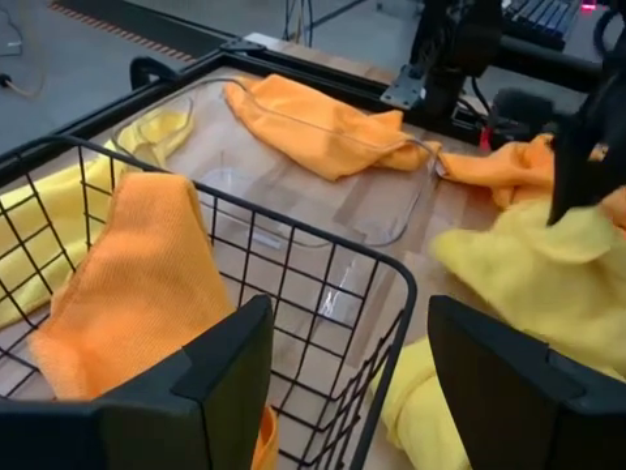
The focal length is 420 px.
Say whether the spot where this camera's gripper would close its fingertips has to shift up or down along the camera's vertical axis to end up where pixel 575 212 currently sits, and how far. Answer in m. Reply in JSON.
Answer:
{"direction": "up", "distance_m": 0.040}

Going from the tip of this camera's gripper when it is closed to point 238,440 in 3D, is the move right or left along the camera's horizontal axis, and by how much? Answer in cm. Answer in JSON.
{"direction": "left", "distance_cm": 2.4}

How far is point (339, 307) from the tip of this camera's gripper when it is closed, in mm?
271

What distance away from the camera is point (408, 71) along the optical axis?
75.7cm

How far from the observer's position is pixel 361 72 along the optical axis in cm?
76.0

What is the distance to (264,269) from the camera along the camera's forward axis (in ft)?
1.305

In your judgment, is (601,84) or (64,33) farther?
(64,33)

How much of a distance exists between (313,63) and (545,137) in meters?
0.412

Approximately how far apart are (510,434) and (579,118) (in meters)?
0.335

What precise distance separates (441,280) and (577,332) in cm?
12.3

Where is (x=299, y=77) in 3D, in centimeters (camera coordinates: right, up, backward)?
(-2.2, 25.8, -69.5)

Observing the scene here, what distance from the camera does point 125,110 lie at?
56.0 centimetres

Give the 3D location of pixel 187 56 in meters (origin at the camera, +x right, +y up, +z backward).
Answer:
(-0.852, 1.205, -2.861)

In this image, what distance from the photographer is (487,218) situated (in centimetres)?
50.1

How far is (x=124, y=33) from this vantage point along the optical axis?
3.020 meters

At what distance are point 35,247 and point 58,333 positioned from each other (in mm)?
135

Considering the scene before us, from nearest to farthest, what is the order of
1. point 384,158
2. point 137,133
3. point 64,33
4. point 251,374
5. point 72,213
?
point 251,374 < point 72,213 < point 137,133 < point 384,158 < point 64,33

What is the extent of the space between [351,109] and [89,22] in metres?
3.320

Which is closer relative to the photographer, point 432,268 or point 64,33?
point 432,268

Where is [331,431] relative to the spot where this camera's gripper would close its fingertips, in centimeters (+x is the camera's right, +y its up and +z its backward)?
(0.2, -10.5, -15.7)

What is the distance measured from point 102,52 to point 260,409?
321.9 centimetres

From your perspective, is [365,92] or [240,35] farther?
[240,35]

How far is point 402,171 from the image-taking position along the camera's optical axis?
0.553m

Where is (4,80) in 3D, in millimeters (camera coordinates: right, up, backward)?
(-1677, 840, -2285)

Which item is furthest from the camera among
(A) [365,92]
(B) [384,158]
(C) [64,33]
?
(C) [64,33]

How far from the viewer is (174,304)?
0.879 ft

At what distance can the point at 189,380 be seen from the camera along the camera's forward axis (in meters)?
0.063
